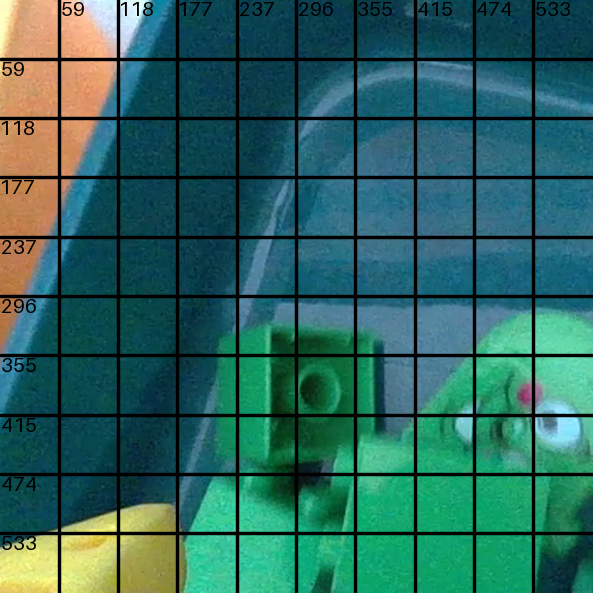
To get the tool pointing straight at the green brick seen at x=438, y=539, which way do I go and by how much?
9 millimetres to the right, then 31 millimetres down.
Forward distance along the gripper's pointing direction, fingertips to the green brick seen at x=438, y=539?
29 millimetres.
